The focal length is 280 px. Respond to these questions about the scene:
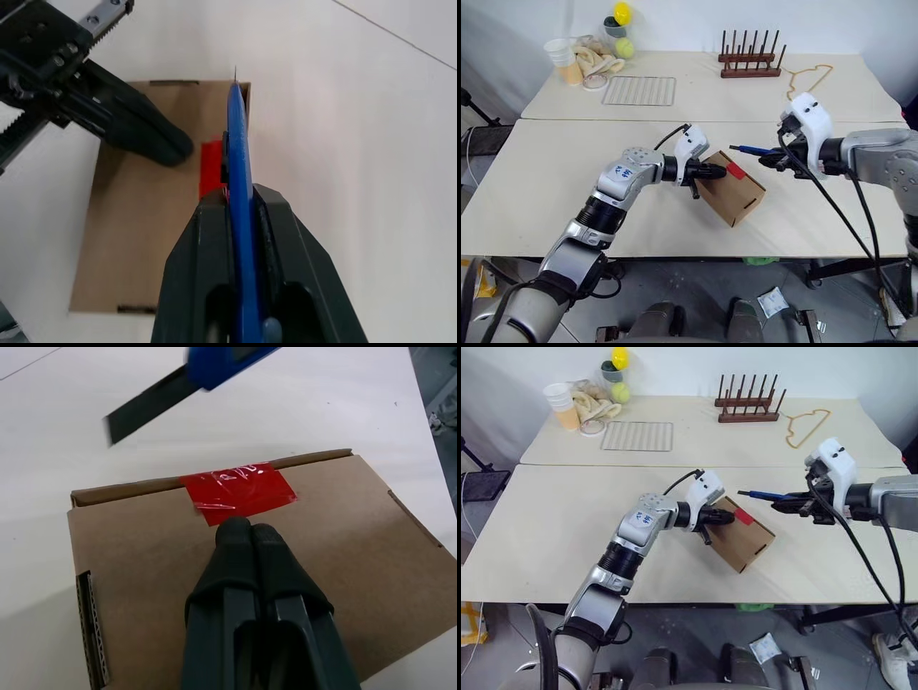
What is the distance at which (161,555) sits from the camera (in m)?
0.099

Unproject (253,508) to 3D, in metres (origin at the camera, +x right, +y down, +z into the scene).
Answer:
(0.012, -0.005, 0.126)

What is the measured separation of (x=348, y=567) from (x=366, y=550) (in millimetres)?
15

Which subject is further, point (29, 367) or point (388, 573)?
point (29, 367)

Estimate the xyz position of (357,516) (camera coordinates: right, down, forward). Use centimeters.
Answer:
(6.2, -0.2, 13.4)

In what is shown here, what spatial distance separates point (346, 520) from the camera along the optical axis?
13.1cm

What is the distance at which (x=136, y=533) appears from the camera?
0.104 meters

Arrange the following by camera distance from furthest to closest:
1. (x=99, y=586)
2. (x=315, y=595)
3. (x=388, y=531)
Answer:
(x=388, y=531) > (x=99, y=586) > (x=315, y=595)

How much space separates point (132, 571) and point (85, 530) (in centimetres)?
2.6

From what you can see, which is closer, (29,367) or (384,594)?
(384,594)

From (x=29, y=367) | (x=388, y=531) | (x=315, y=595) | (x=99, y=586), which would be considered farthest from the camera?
(x=29, y=367)

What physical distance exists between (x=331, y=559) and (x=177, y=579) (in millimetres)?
62

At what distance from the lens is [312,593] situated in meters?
0.065

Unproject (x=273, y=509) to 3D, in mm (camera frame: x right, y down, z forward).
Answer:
(21, -4, 128)

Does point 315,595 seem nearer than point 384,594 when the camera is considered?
Yes

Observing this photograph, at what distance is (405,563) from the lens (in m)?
0.119

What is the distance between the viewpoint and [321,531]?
0.123 m

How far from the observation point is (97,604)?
0.086 m

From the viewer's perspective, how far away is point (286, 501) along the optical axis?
13.3cm

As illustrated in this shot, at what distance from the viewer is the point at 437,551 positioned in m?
0.125

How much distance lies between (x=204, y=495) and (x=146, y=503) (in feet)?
0.082

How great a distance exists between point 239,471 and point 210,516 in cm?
3.5
